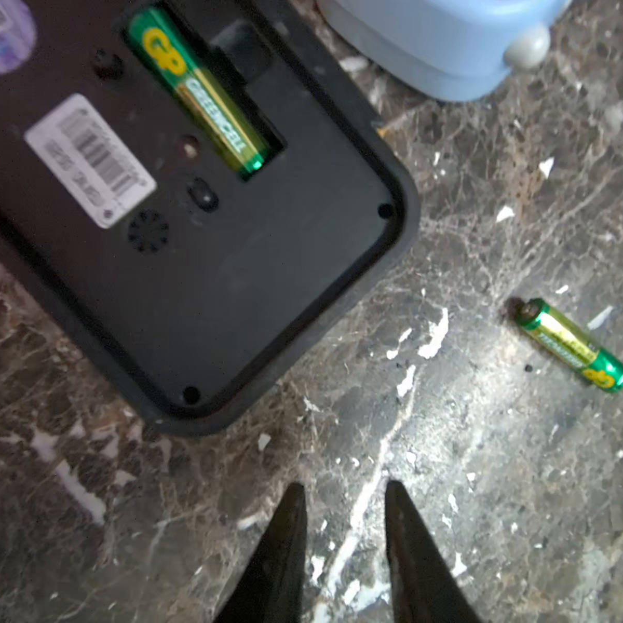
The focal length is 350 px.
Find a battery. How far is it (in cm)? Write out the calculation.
Position in the image: (156, 40)
Endpoints: (181, 103), (215, 78)
Size in pixels = √((215 - 181)² + (103 - 78)²) = 42 px
True size ≈ 1.2 cm
Depth = focal length × true size / size in pixels = 350 × 1.2 / 42 = 10.0 cm
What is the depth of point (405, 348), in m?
0.143
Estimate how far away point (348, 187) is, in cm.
11.3
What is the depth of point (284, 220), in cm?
10.8
